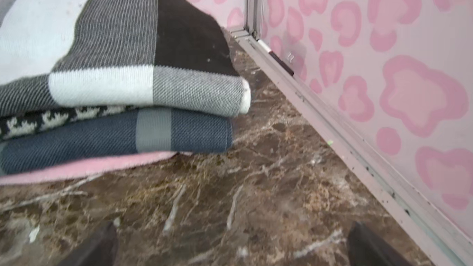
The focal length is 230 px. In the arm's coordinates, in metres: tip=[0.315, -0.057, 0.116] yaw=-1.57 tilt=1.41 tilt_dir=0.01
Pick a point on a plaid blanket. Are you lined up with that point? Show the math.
Plaid blanket: pixel (73, 56)
Going straight down, the gripper lands: below the image
Error right in the image ≈ -0.135 m
Error up in the image ≈ 0.133 m
Image right, in the arm's axes = (cos(yaw), sin(yaw)) = (cos(-1.57), sin(-1.57)) = (0.001, -1.000)
Image up, in the arm's axes = (-sin(yaw), cos(yaw)) = (1.000, 0.001)
Move = error right × image right + error up × image up = -0.135 × (0.001, -1.000) + 0.133 × (1.000, 0.001) = (0.133, 0.135) m
Goal = tip + move = (0.315, -0.057) + (0.133, 0.135) = (0.448, 0.078) m
Distance to move = √(0.133² + 0.135²) = 0.190 m
Lined up (within 0.02 m)? 0.190 ≥ 0.02, so no
